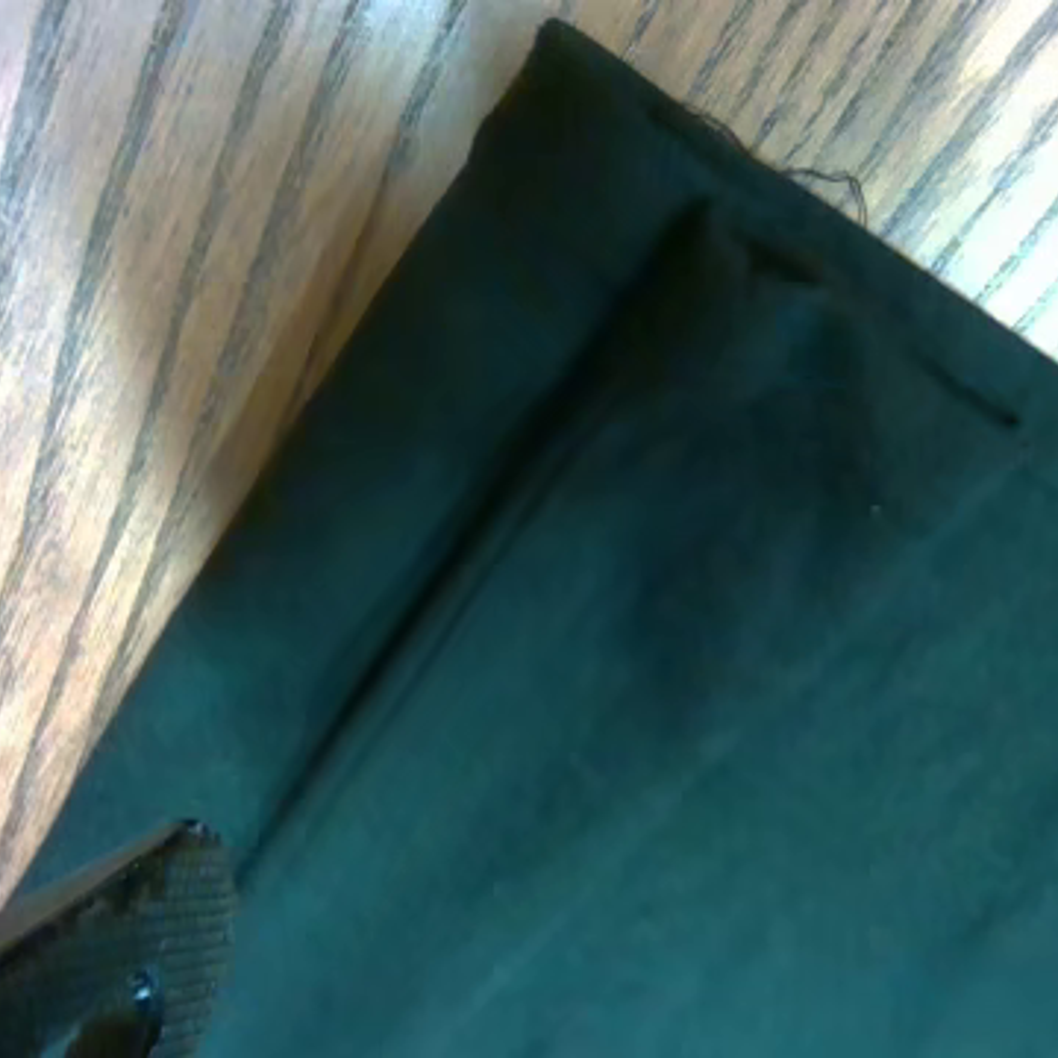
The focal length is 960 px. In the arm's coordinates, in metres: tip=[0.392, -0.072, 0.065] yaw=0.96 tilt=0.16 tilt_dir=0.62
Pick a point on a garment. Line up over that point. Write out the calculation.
Garment: at (724, 636)
Where the gripper would land: (612, 541)
Offset right in the picture ≈ 0.019 m
Offset up in the picture ≈ -0.021 m
Picture right, in the arm's axes = (cos(yaw), sin(yaw)) = (cos(0.96), sin(0.96)) = (0.574, 0.819)
Picture up, in the arm's axes = (-sin(yaw), cos(yaw)) = (-0.819, 0.574)
Move = offset right × picture right + offset up × picture up = 0.019 × (0.574, 0.819) + (-0.021) × (-0.819, 0.574) = (0.028, 0.004) m
Target = tip + move = (0.392, -0.072) + (0.028, 0.004) = (0.420, -0.068) m
Distance to move = √(0.028² + 0.004²) = 0.028 m
Lined up to begin with (within 0.02 m)? 0.028 ≥ 0.02, so no
